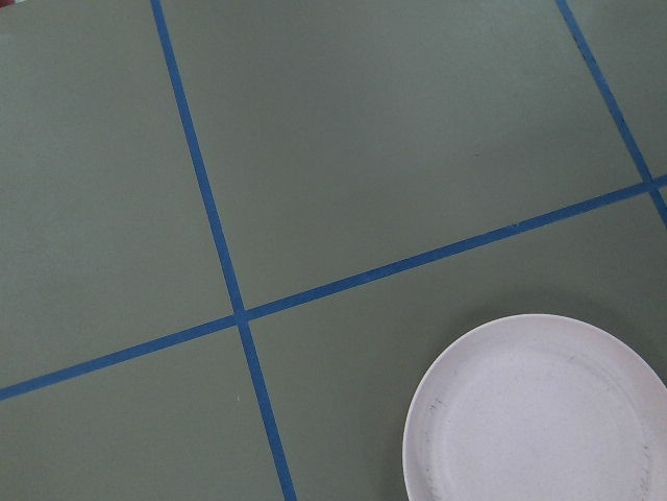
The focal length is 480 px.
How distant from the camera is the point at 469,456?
1.339 ft

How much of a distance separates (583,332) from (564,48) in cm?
28.3

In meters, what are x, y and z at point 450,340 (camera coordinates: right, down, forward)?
(0.104, 0.078, 0.434)

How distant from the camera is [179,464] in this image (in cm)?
41.7

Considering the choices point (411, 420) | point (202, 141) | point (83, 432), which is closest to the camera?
point (411, 420)

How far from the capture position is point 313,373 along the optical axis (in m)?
0.429

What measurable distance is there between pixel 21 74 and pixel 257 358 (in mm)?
382

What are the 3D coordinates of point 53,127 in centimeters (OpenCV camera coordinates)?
(-28.0, -12.5, 48.3)

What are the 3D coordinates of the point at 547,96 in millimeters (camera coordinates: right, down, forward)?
(210, -154, 475)

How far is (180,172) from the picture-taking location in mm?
470

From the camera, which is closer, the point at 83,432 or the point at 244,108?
the point at 83,432

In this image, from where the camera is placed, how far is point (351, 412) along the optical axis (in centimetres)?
42.3

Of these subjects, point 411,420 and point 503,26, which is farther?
point 503,26

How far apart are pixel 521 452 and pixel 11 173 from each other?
1.766 ft

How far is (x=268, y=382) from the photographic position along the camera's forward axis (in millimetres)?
429

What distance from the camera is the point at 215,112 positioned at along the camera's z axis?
18.96 inches

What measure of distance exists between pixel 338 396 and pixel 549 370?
0.185 metres

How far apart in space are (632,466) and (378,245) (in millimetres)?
280

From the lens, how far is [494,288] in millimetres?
441

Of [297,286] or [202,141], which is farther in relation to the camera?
[202,141]

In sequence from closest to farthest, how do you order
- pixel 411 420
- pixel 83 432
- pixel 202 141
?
pixel 411 420 < pixel 83 432 < pixel 202 141

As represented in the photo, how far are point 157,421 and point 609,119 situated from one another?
50.5 centimetres

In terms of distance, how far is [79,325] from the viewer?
44.3cm
